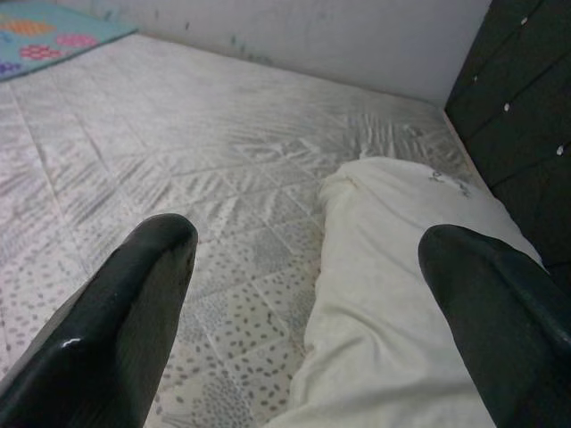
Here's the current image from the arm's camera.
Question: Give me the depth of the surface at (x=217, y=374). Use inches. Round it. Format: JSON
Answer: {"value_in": 17}

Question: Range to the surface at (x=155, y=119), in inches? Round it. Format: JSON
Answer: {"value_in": 36}

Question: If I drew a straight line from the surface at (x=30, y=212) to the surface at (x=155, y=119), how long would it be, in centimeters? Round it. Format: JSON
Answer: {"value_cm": 41}

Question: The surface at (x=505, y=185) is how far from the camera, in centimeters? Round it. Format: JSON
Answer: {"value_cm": 86}

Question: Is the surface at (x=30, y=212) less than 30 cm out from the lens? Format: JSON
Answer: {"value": false}

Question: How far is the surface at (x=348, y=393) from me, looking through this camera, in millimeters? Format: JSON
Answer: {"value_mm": 315}

